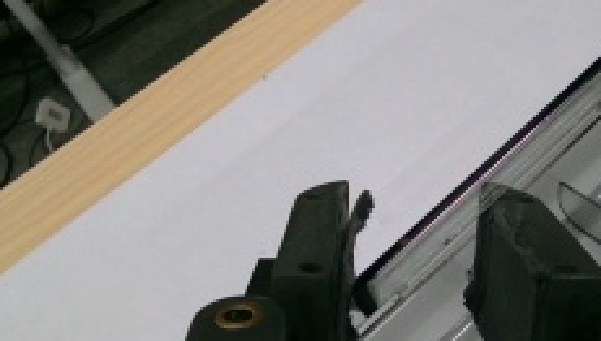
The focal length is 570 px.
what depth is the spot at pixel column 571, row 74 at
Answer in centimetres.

31 centimetres

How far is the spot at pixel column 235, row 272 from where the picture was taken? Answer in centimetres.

29 centimetres

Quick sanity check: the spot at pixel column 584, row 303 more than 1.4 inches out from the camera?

yes

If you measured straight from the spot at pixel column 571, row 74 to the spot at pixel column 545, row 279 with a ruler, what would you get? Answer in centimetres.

27 centimetres

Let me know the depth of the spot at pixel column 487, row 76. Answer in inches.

13 inches

